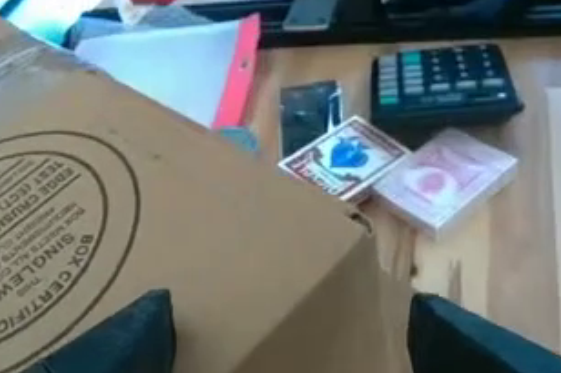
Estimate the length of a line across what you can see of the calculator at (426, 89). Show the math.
Physical size ≈ 11.7 cm
Endpoints: (372, 95), (512, 81)
Apparent size = sqrt((512 - 372)^2 + (95 - 81)^2) = 141 px
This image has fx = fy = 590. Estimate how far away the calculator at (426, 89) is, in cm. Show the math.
Distance from the camera = focal length * physical size / apparent size = 590 * 11.7 / 141 = 49.0 cm
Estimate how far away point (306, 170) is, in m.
0.493
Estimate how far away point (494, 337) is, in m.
0.085
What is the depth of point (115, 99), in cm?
15.8
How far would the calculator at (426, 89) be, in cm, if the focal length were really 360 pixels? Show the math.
Distance from the camera = focal length * physical size / apparent size = 360 * 11.7 / 141 = 29.9 cm
